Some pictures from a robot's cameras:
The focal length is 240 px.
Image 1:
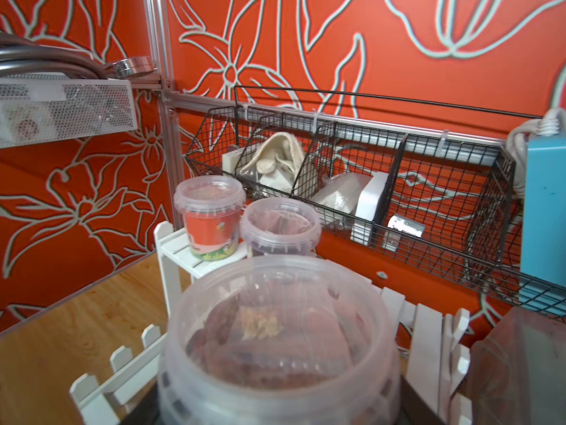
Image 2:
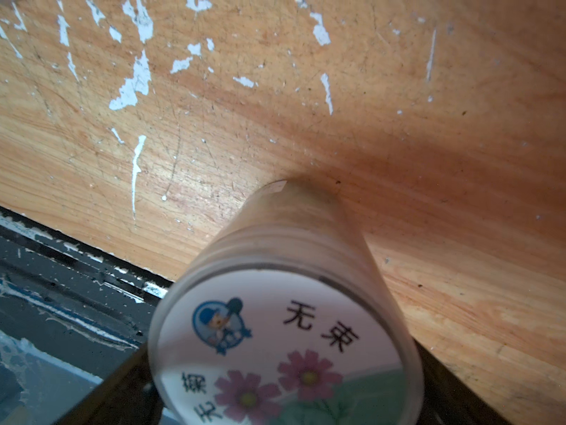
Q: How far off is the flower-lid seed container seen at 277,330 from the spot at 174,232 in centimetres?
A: A string stretched from the spot at 174,232 to the flower-lid seed container seen at 277,330 would measure 12.5 centimetres.
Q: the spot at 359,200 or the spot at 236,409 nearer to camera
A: Comparing how far the spot at 359,200 and the spot at 236,409 are from the camera, the nearer is the spot at 236,409.
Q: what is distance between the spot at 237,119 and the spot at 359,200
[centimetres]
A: The real-world distance between the spot at 237,119 and the spot at 359,200 is approximately 8.4 centimetres.
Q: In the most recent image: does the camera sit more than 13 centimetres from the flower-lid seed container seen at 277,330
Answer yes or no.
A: no
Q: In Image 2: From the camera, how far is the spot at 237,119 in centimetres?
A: Looking through the camera, the spot at 237,119 is about 13.5 centimetres away.
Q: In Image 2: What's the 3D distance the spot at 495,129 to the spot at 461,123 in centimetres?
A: A string stretched from the spot at 495,129 to the spot at 461,123 would measure 1.7 centimetres.
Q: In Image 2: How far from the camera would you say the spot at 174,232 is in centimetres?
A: The distance between the lens and the spot at 174,232 is 16.3 centimetres.
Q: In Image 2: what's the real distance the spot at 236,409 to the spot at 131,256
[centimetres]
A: Between the spot at 236,409 and the spot at 131,256, the distance is 14.3 centimetres.
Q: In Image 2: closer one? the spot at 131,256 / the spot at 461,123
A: Between the spot at 131,256 and the spot at 461,123, the one that comes first in depth is the spot at 461,123.
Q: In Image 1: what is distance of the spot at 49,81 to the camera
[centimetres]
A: The spot at 49,81 lies at roughly 34.4 centimetres from the camera.
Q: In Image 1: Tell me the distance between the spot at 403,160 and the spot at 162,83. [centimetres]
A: The spot at 403,160 and the spot at 162,83 sit about 61.4 centimetres from each other.
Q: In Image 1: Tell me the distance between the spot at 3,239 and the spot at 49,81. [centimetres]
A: The 3D distance between the spot at 3,239 and the spot at 49,81 comes to 33.5 centimetres.
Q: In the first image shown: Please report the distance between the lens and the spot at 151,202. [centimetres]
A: The depth of the spot at 151,202 is 71.1 centimetres.
